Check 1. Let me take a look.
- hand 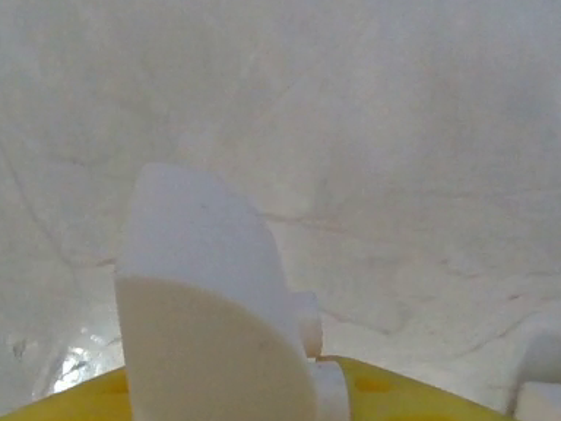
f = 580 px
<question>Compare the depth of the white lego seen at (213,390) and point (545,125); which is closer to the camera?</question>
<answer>the white lego seen at (213,390)</answer>
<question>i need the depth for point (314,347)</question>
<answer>0.073 m</answer>
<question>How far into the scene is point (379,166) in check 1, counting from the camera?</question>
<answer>0.155 m</answer>
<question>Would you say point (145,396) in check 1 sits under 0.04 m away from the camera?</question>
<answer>no</answer>
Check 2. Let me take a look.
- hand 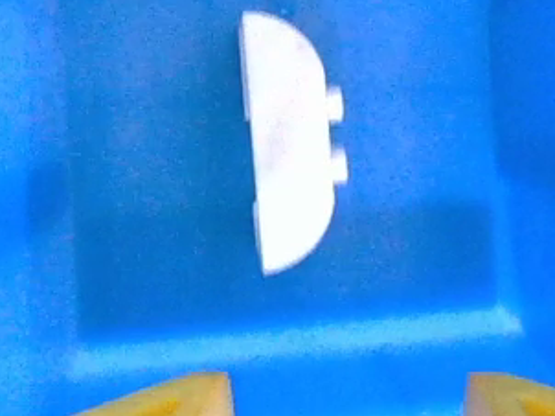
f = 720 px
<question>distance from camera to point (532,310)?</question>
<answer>0.205 m</answer>
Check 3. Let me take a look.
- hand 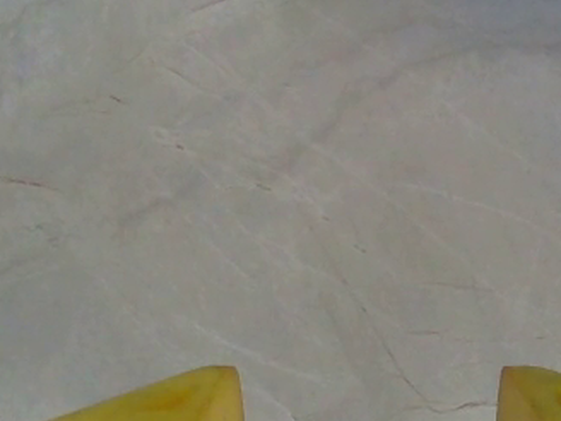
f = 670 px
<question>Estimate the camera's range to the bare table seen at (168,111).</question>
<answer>0.237 m</answer>
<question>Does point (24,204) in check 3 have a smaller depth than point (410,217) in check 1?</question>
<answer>no</answer>
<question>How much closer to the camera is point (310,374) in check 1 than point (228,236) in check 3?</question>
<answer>0.173 m</answer>
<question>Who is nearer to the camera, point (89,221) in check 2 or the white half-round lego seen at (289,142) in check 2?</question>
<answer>the white half-round lego seen at (289,142) in check 2</answer>
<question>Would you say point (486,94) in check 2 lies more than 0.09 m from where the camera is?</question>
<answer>yes</answer>
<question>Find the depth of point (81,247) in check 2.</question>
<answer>0.207 m</answer>
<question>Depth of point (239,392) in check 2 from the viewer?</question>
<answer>0.186 m</answer>
